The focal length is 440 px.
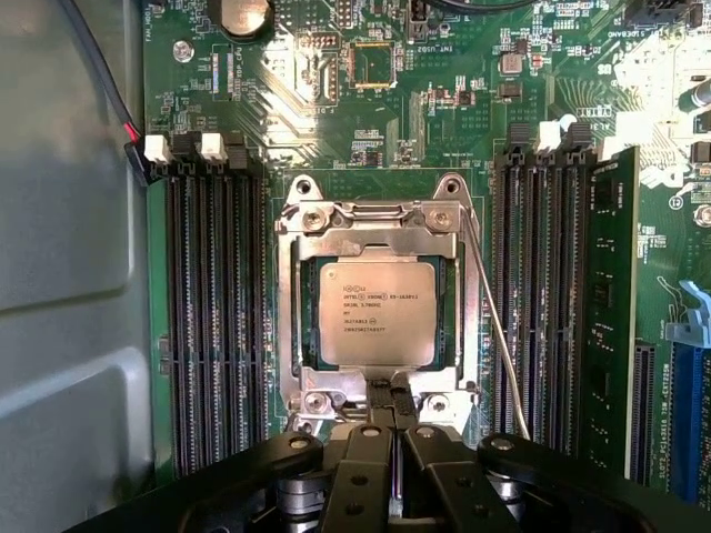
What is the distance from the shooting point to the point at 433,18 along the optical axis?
0.526 feet

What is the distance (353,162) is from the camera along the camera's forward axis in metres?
0.165

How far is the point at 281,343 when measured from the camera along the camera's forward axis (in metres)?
0.169

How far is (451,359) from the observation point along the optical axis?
163mm

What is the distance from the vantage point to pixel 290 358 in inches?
6.62

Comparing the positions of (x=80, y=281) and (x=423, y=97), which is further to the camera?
(x=423, y=97)

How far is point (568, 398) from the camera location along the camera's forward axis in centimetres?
16.2

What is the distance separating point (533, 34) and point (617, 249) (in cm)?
8.4

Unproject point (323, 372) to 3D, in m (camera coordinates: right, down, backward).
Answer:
(-0.012, 0.038, -0.163)

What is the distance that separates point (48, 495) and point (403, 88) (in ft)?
0.576

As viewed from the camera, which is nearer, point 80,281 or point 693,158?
point 80,281

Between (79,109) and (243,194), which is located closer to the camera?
(79,109)

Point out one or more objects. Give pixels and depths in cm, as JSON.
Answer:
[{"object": "motherboard", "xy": [446, 122], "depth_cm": 16.2}, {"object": "cpu", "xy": [376, 301], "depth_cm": 15.9}]

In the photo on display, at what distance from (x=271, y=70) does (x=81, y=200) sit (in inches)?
3.21

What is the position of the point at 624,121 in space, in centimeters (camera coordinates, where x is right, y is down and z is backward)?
(9.9, -5.5, -15.9)

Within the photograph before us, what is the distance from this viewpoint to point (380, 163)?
0.164m

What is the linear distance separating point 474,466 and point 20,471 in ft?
0.388

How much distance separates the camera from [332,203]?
161mm
